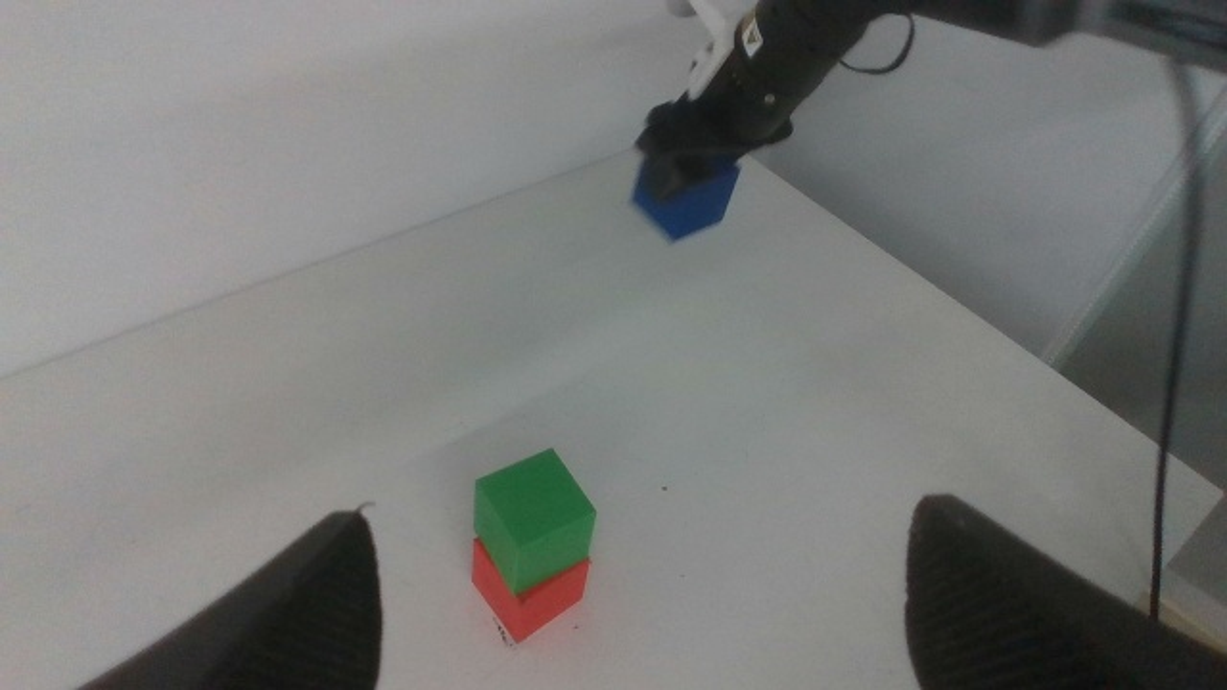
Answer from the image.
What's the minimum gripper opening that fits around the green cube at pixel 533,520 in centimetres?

About 6.5 cm.

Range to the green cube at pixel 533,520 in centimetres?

About 46.3 cm.

